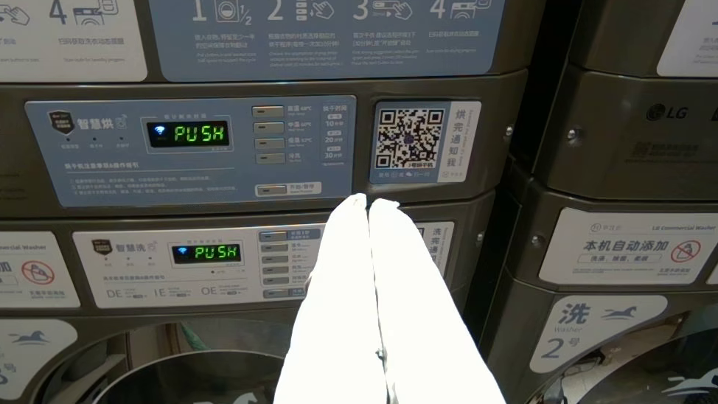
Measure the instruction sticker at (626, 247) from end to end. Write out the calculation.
Real size ~ 19.4 cm
Edges: (549, 245), (712, 250)
Size in pixels = sqrt((712 - 549)**2 + (250 - 245)**2) = 163 px
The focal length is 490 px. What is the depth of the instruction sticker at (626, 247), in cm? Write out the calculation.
Distance = focal length * real size / size in pixels = 490 * 19.4 / 163 = 58.3 cm
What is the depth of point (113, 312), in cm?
55.8
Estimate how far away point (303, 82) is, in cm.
41.2
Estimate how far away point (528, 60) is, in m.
0.45
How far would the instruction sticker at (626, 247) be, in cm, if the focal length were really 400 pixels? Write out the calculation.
Distance = focal length * real size / size in pixels = 400 * 19.4 / 163 = 47.6 cm
